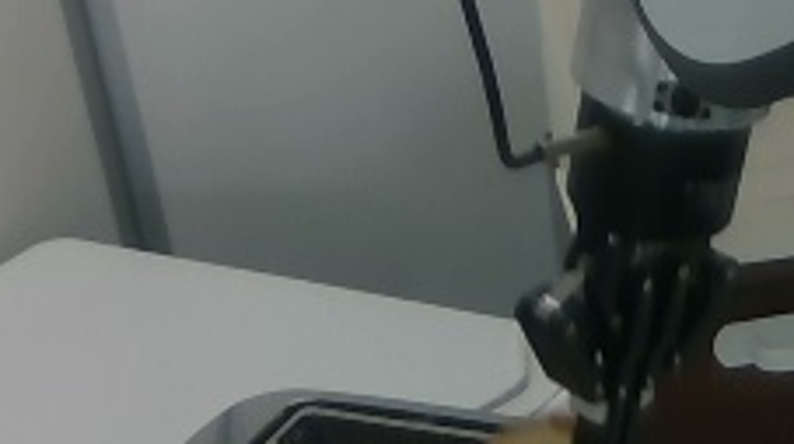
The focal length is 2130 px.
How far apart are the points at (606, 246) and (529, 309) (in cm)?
4.3
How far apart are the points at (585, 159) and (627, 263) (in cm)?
5.0
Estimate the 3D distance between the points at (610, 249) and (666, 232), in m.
0.03
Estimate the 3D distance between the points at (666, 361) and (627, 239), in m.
0.09
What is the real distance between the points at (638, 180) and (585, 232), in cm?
3.8
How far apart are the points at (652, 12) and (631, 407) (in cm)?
27.9
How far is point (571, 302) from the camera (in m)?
0.92
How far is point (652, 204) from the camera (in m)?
0.90
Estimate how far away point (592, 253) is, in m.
0.92
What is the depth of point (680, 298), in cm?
95.8
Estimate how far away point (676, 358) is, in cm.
98.9
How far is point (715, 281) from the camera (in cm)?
98.3
